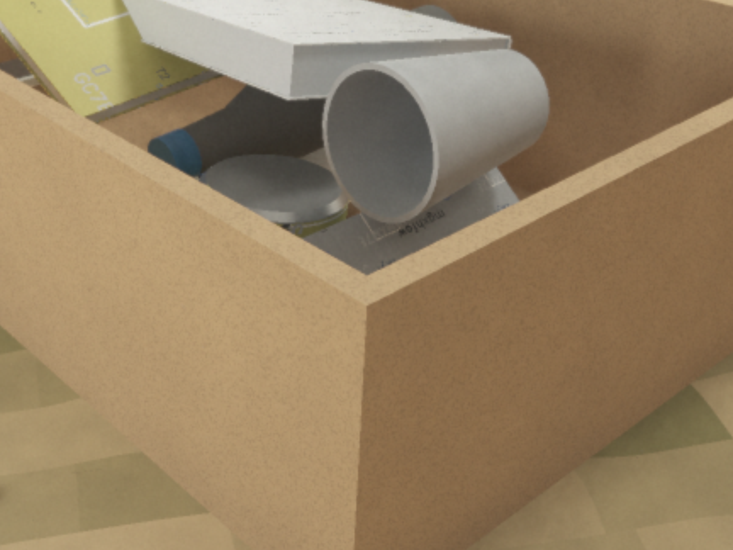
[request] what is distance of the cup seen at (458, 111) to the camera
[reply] approximately 47.1 cm
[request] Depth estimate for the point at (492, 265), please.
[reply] approximately 38.4 cm
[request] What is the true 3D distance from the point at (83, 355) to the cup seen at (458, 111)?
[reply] approximately 23.3 cm
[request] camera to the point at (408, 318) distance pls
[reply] approximately 35.8 cm
